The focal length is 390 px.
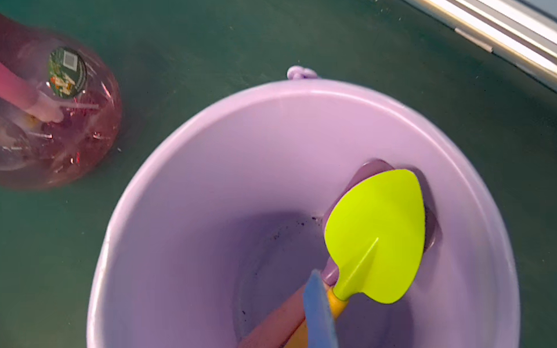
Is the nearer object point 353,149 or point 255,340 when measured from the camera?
point 353,149

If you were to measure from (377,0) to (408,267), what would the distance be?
1.103ft

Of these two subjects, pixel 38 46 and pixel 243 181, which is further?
pixel 38 46

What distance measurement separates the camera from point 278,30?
0.48 metres

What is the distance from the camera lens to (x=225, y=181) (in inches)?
10.45

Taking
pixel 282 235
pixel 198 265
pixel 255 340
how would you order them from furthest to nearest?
pixel 282 235 > pixel 255 340 > pixel 198 265

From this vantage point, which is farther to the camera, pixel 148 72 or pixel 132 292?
pixel 148 72

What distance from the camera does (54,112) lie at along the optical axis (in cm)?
35.1

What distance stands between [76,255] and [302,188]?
24.9 cm

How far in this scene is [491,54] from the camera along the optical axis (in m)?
0.42

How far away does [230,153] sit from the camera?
0.826ft

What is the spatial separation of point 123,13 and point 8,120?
0.24 meters

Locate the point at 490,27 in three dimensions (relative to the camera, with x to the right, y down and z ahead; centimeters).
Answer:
(21.2, -13.5, 36.8)

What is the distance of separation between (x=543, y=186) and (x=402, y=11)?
0.24 meters

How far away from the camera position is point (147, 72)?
486mm

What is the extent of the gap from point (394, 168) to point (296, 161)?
72mm

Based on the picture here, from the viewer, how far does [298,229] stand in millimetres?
380

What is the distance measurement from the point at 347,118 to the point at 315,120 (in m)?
0.02

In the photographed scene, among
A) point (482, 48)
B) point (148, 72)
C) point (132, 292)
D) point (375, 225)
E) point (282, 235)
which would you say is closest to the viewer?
point (132, 292)

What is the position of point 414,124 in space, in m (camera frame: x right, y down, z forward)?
(0.078, -0.026, 0.214)

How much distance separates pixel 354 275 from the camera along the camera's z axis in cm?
27.4

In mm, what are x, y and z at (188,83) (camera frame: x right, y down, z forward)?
(-102, -98, 470)

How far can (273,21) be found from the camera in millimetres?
483
